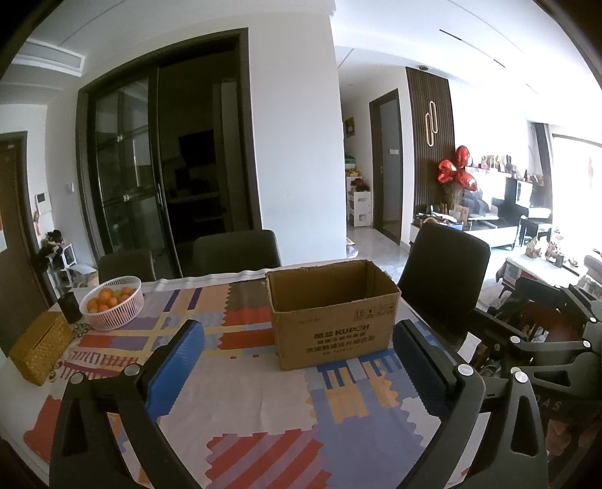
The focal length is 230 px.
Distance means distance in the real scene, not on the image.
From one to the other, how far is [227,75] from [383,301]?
72.79 inches

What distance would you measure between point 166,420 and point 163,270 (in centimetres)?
171.9

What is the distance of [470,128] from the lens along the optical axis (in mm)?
2065

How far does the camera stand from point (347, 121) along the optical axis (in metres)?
3.934

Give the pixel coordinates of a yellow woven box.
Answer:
[39,346]

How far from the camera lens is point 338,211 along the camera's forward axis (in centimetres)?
160.5

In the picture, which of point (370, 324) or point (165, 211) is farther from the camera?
point (165, 211)

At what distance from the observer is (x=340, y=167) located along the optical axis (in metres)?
1.486

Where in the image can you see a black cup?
(69,307)

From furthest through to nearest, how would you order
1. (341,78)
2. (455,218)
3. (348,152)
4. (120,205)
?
1. (348,152)
2. (341,78)
3. (455,218)
4. (120,205)

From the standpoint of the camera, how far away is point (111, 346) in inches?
17.53

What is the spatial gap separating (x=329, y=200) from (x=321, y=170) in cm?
21.5

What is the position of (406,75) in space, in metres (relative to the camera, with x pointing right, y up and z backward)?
(1.241, 2.066, -1.817)

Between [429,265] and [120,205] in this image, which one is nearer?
[429,265]

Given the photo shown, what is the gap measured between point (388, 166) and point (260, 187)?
259.8cm

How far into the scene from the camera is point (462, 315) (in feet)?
2.193

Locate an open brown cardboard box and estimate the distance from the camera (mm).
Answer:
(331, 312), 367 mm

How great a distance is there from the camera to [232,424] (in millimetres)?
299

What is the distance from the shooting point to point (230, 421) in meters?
0.306

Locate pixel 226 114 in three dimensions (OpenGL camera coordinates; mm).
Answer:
(-520, 1027, -1398)
